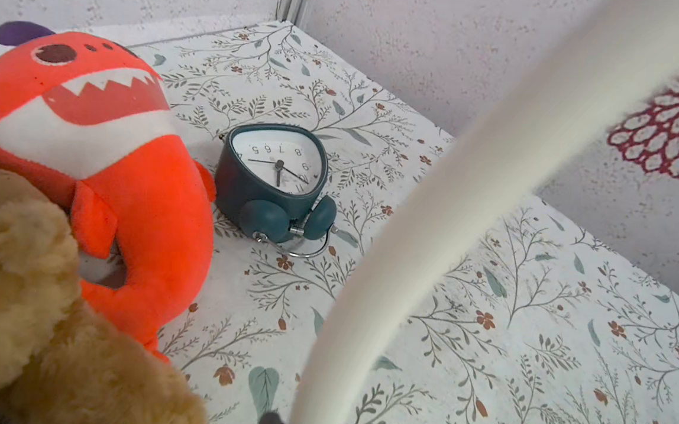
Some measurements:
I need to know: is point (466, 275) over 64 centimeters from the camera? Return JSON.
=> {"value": false}
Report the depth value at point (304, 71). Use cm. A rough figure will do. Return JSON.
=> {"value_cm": 53}
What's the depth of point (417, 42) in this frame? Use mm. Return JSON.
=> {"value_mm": 610}
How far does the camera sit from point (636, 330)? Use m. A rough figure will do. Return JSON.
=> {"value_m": 0.43}
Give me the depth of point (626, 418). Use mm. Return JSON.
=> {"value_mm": 342}
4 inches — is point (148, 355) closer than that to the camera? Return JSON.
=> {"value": false}
